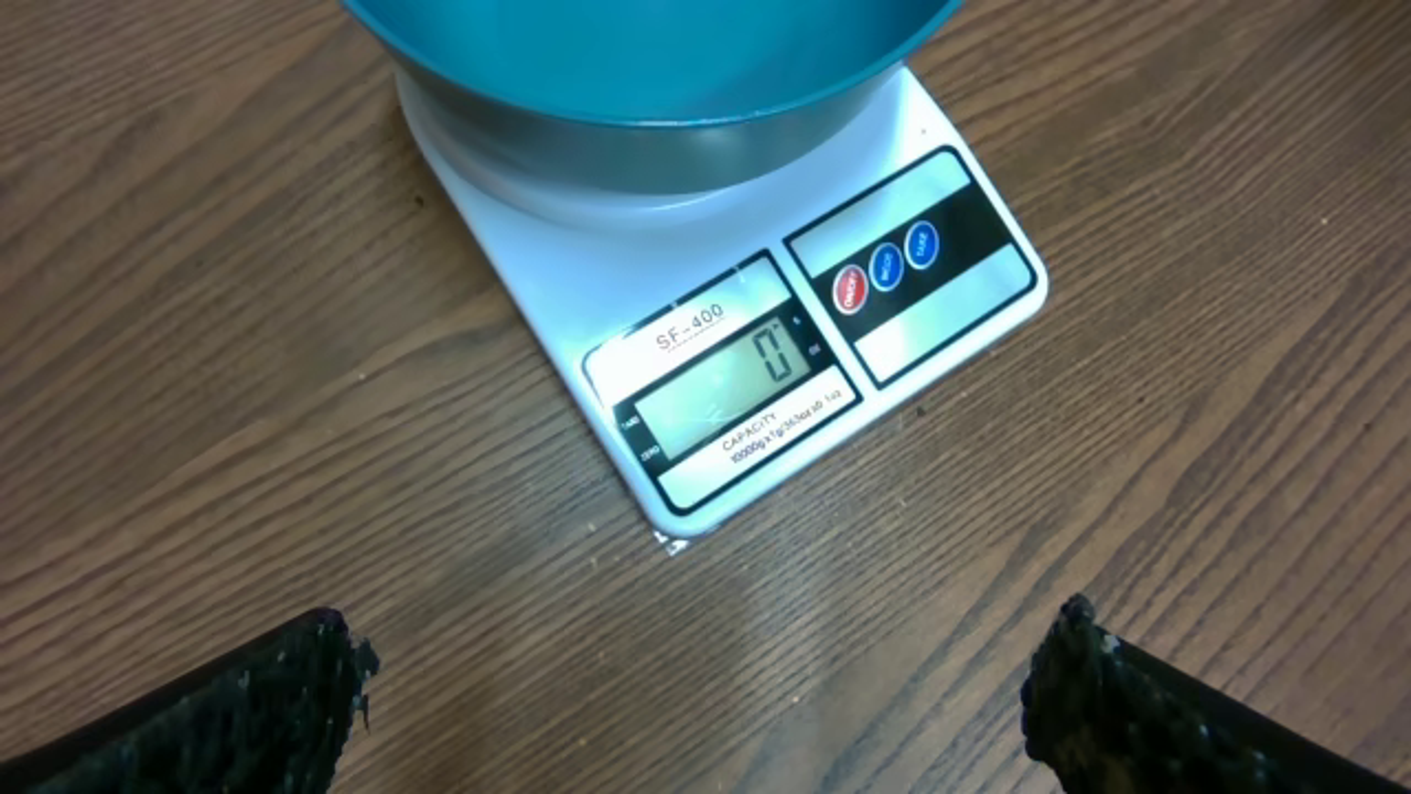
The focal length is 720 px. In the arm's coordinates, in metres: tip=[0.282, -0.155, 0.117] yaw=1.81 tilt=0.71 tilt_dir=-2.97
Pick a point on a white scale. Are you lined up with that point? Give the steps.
White scale: pixel (746, 309)
Going straight down, the gripper lands at: (680, 614)
Offset right in the image ~ 0.018 m
Offset up in the image ~ 0.089 m
Image right, in the arm's axes = (cos(yaw), sin(yaw)) = (cos(1.81), sin(1.81)) = (-0.237, 0.972)
Image up, in the arm's axes = (-sin(yaw), cos(yaw)) = (-0.972, -0.237)
Move = offset right * image right + offset up * image up = 0.018 * (-0.237, 0.972) + 0.089 * (-0.972, -0.237) = (-0.091, -0.004) m
New position = tip + move = (0.282, -0.155) + (-0.091, -0.004) = (0.191, -0.159) m
Length of the move = sqrt((-0.091)**2 + (-0.004)**2) = 0.091 m
Lined up (within 0.02 m)? 0.091 >= 0.02, so no
